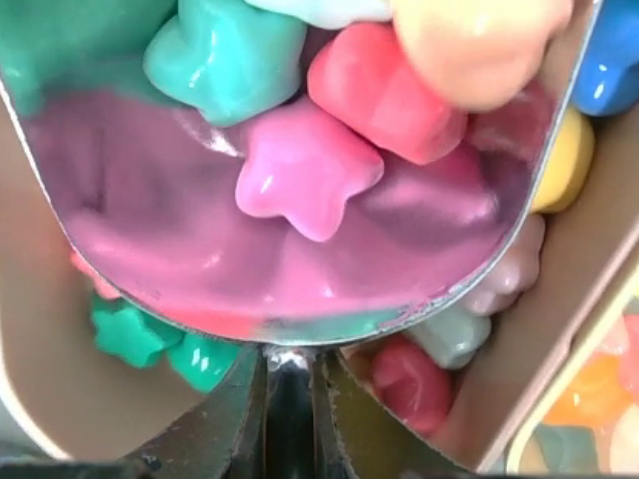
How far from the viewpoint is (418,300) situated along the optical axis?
99 millimetres

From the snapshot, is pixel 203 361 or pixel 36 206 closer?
pixel 36 206

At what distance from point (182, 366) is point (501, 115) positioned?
101mm

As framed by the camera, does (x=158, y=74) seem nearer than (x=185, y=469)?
No

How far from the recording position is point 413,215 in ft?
0.32

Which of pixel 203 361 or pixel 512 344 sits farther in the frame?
pixel 203 361

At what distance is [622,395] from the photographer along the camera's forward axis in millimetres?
131

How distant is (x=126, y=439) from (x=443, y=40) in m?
0.12

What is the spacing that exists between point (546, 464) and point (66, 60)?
13.0 cm

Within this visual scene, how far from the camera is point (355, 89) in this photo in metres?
0.09

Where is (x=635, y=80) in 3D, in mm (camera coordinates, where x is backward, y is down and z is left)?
(-94, -24, -49)

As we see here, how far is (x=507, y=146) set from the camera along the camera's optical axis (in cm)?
9.0

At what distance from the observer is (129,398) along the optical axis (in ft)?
0.51

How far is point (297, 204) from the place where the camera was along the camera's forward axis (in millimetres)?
97

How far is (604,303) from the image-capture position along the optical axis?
0.10 m

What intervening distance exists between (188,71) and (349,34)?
2.5 cm

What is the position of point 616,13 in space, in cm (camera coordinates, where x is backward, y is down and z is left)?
(-8.9, -3.3, -4.3)
